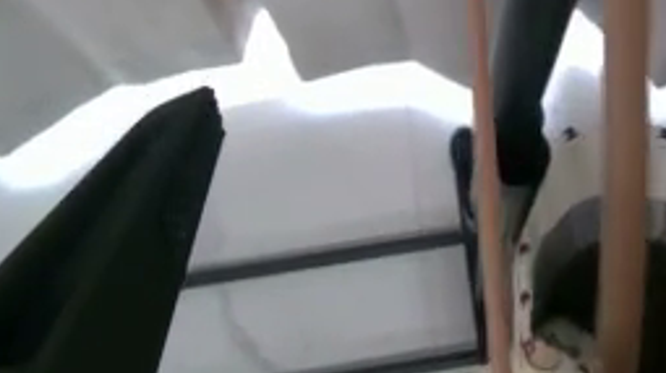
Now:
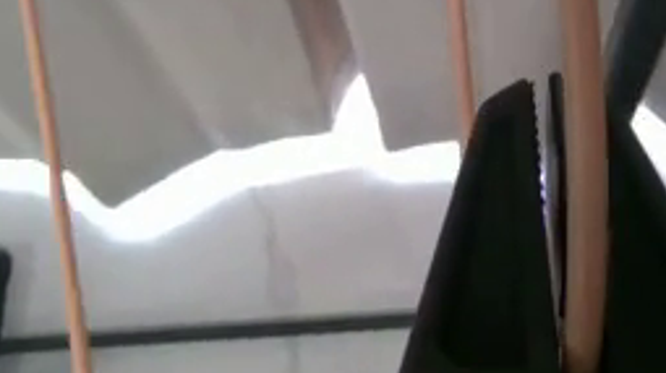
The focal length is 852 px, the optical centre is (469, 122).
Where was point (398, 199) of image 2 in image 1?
[323, 131]
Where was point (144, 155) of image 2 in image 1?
[33, 104]
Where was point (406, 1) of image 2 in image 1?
out of view
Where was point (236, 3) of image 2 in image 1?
out of view
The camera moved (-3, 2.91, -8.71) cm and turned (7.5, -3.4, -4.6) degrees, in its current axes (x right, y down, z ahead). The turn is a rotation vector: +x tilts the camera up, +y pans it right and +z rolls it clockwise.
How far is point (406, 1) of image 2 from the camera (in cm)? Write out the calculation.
Same point in image 1: out of view, so can't triangulate
Depth ~ 82.8 cm
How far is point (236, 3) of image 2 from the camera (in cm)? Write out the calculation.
Same point in image 1: out of view, so can't triangulate
Depth ~ 84.0 cm
